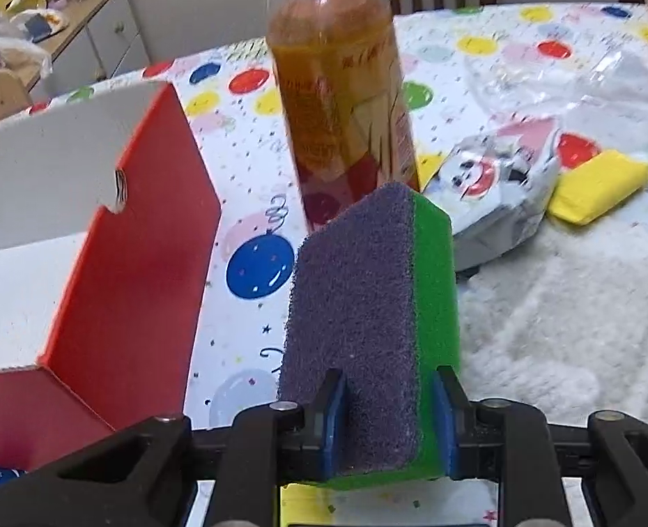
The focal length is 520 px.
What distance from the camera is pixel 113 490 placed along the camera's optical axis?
67 millimetres

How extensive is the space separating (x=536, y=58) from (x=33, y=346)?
19.19 inches

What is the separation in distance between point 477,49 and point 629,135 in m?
0.19

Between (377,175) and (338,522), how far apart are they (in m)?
0.17

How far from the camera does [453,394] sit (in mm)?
120

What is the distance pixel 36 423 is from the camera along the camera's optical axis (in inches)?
7.57

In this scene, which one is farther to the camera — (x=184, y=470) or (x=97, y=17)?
(x=97, y=17)

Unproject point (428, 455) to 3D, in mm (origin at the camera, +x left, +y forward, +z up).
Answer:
(-27, 130, -51)

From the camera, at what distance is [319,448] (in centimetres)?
9.8

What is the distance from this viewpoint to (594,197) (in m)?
0.28

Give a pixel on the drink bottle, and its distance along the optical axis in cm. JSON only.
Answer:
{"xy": [341, 77], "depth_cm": 22.5}

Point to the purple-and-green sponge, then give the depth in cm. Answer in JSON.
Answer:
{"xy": [371, 316], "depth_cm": 15.5}

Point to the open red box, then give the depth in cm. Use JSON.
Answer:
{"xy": [114, 293], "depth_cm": 21.4}

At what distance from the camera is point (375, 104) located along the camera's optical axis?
239mm

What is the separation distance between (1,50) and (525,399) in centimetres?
83.6

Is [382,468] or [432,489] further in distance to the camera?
[432,489]

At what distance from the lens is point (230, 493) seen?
0.07m

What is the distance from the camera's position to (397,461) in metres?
0.12

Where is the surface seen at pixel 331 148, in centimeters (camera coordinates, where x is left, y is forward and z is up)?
(-0.3, 25.2, 5.6)

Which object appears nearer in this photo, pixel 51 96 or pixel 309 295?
pixel 309 295
